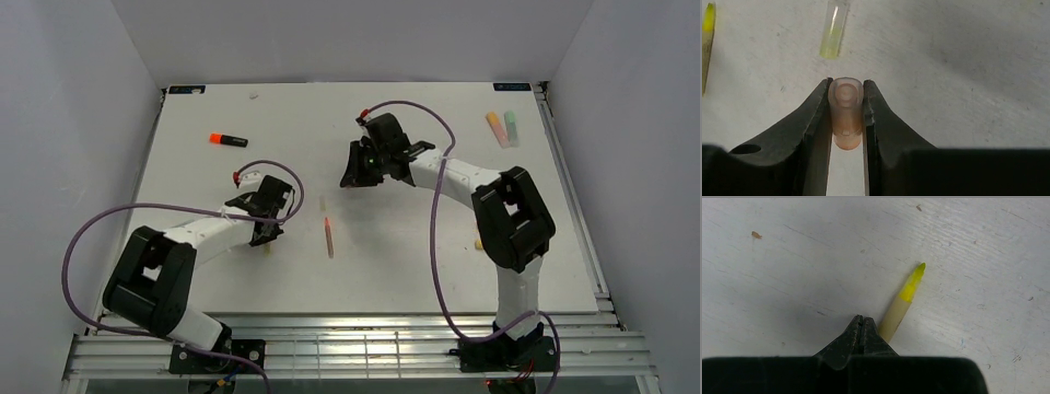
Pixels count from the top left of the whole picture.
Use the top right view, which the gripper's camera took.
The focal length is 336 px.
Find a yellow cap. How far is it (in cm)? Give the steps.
Pixel: (709, 18)
Edges: (707, 31), (710, 4)
Size in the image = √((710 − 707)² + (31 − 4)²) = 27 px
Real size ≈ 2.5 cm
Distance from the camera = focal length × real size / size in the image = 336 × 2.5 / 27 = 31.1 cm
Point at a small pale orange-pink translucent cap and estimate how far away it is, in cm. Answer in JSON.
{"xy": [846, 120], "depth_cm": 12.9}
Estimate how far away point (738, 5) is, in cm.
27.8
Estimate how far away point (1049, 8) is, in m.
0.160
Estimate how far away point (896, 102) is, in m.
0.218
